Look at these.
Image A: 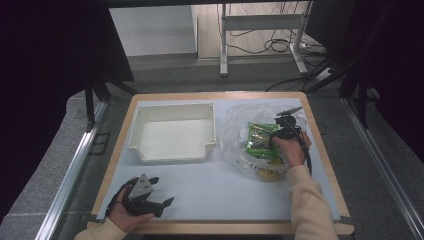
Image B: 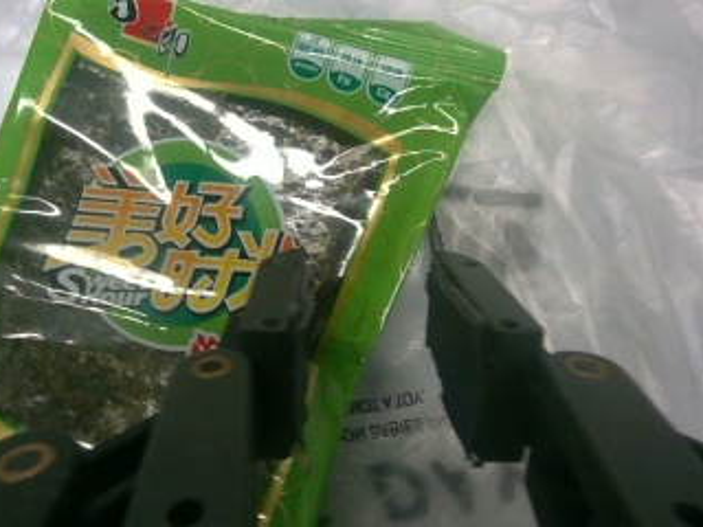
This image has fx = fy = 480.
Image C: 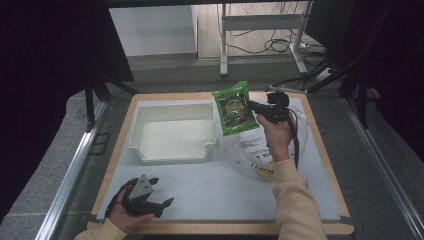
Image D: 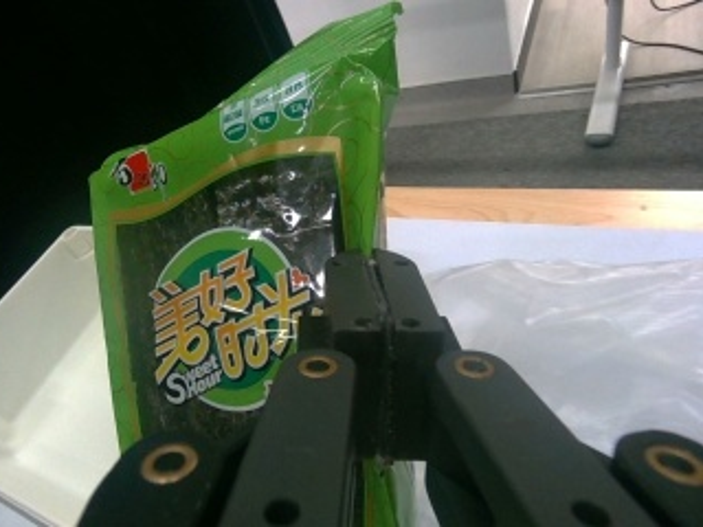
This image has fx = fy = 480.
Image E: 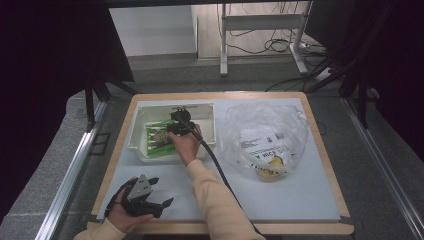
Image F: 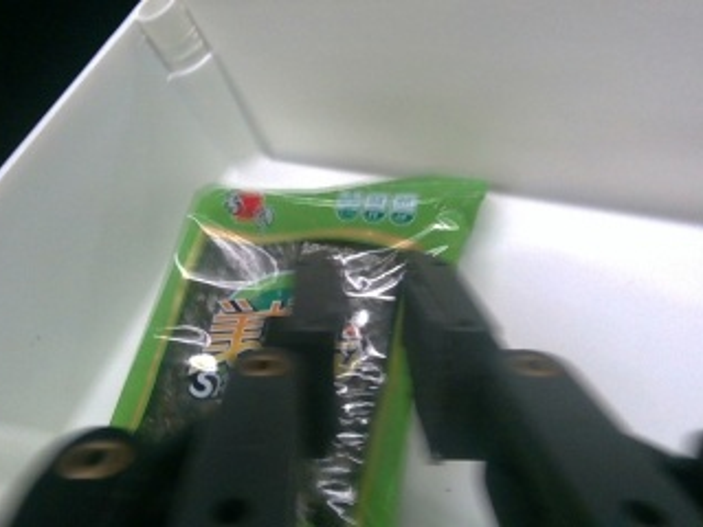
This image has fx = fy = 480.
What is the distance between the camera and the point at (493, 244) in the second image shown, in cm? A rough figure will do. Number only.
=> 13
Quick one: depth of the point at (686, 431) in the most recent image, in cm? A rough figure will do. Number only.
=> 13
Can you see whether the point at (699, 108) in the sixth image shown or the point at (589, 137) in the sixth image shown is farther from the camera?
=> point at (589, 137) in the sixth image shown
